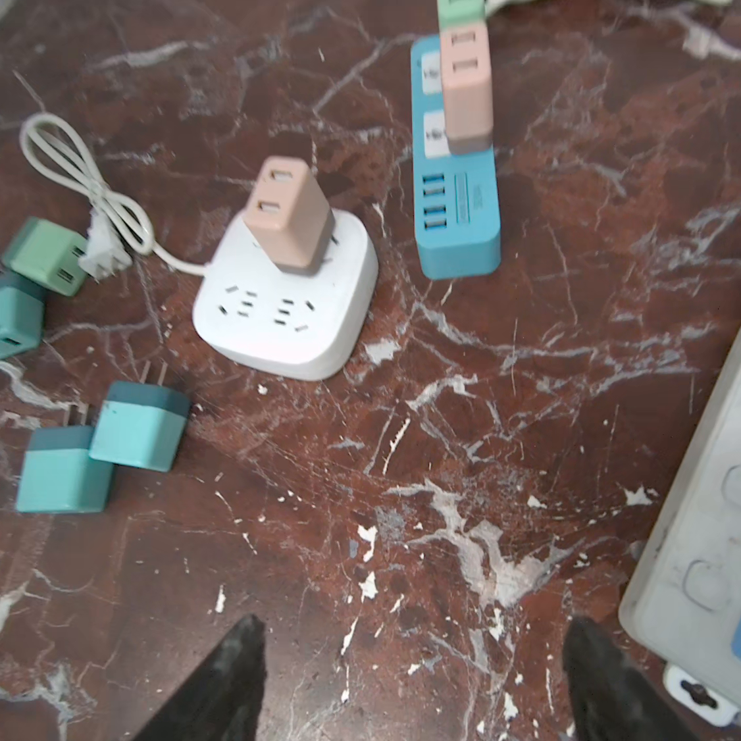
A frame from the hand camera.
**Question:** Someone sees this photo reflected in a mirror. Which half, right or left, should they look at to find the teal plug at (143, 419)?
A) left
B) right
**Answer:** B)

**Question:** Would light from a torch held at the blue power strip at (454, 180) have to travel left or right across the picture to reach the white square socket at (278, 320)?
A) right
B) left
**Answer:** B)

**Question:** From the camera's view, would pushing the blue power strip on its right side make it slide toward the teal plug at (143, 419)?
A) no
B) yes
**Answer:** B)

